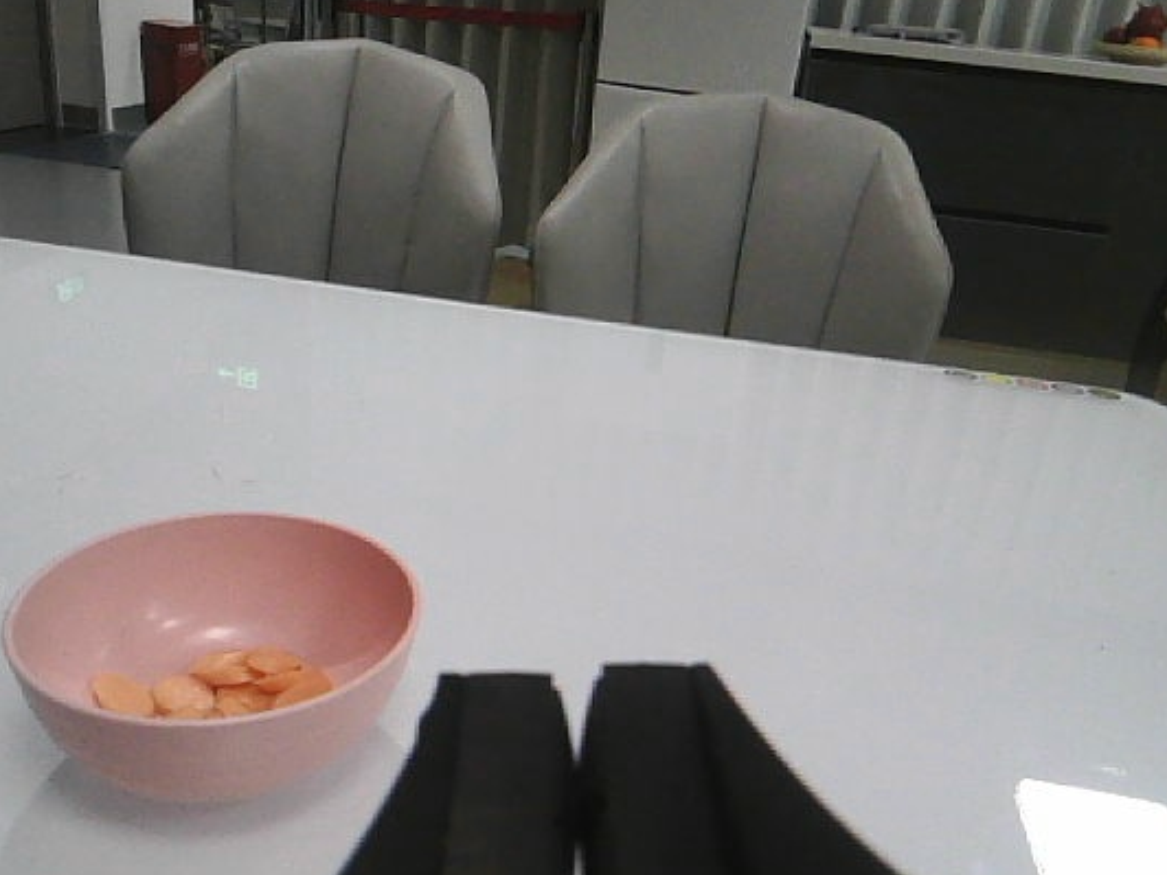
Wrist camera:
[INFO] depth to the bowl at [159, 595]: 41.9 cm
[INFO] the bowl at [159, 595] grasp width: 12.0 cm
